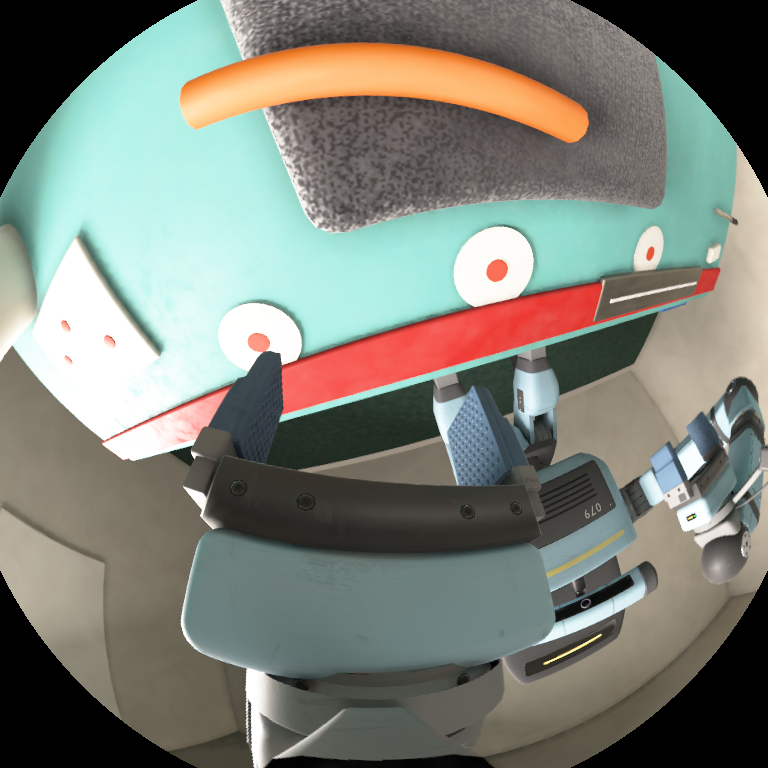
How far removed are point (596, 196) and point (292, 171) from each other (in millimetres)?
286

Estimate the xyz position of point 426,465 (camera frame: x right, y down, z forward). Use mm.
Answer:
(360, 691, 2089)

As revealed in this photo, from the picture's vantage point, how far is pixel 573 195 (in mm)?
152

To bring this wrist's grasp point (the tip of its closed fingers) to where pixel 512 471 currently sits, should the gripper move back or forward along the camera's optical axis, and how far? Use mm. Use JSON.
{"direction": "back", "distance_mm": 45}

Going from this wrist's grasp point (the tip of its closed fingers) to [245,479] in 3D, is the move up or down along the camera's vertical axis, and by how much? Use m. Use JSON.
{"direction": "down", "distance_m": 0.017}

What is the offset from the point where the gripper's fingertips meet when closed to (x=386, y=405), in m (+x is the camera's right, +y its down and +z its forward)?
(0.022, 0.135, 1.571)

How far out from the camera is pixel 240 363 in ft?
1.006

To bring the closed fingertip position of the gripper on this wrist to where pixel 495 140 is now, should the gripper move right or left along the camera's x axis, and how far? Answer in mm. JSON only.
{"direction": "right", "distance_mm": 88}

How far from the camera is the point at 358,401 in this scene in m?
1.630

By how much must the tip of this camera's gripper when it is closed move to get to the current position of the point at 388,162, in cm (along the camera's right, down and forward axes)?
(0.8, -15.9, 0.0)

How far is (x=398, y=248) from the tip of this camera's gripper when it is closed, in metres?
0.181

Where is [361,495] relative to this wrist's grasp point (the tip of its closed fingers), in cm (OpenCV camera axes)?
(-0.1, 2.1, -7.0)

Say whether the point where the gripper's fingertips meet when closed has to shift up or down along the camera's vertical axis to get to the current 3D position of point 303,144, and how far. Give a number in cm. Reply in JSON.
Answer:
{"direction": "up", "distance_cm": 16.7}

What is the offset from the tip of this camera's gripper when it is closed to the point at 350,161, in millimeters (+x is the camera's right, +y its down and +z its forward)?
(-18, -157, -4)

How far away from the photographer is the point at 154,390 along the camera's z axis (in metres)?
0.311

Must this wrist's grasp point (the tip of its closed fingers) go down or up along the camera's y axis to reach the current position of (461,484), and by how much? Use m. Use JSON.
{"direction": "down", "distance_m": 0.043}

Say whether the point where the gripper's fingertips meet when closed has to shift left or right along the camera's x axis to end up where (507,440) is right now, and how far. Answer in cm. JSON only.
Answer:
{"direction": "right", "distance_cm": 5.7}

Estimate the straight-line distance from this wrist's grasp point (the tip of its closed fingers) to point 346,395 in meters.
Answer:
0.246

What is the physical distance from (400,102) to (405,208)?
8.6 centimetres

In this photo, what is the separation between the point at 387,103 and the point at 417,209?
9.0 centimetres
